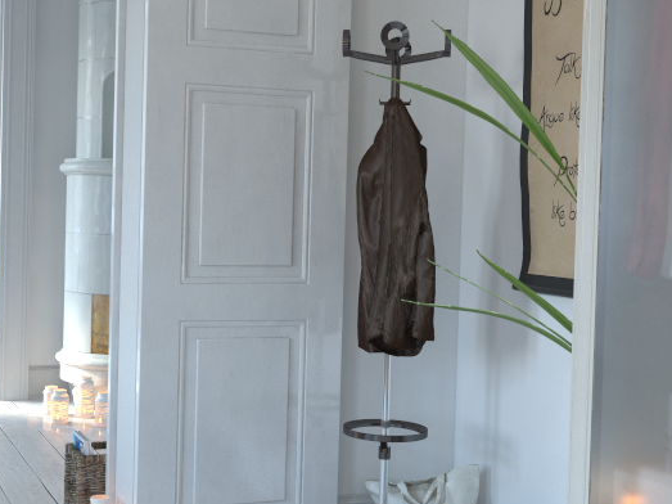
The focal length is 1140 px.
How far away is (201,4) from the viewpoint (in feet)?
11.2

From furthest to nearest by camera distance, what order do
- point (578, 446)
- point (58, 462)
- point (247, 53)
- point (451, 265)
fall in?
point (58, 462), point (451, 265), point (247, 53), point (578, 446)

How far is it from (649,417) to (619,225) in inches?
30.4

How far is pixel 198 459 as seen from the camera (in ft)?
11.4

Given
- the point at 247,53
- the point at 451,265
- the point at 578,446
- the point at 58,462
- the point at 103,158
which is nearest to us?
the point at 578,446

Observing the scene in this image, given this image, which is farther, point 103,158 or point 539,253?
point 103,158

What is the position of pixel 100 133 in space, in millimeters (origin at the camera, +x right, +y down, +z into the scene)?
(-1241, -628, 5929)

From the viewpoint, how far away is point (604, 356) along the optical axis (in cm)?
461

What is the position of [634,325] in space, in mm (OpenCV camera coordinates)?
(1148, 285, 4540)

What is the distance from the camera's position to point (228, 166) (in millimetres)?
3465

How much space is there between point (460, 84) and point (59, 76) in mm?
3138

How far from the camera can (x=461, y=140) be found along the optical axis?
12.8 ft

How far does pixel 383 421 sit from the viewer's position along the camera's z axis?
345 cm

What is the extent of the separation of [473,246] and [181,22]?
1228 mm

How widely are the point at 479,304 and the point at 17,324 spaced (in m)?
3.29

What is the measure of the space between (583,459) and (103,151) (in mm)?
4297

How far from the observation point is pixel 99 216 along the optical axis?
5888mm

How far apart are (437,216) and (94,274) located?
2.60 m

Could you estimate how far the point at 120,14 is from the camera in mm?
3661

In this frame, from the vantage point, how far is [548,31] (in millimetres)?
3421

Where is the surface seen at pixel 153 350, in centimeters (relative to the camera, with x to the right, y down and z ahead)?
(-55, 30, 339)

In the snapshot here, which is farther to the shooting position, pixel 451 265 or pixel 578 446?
pixel 451 265

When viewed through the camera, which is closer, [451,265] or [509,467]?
[509,467]
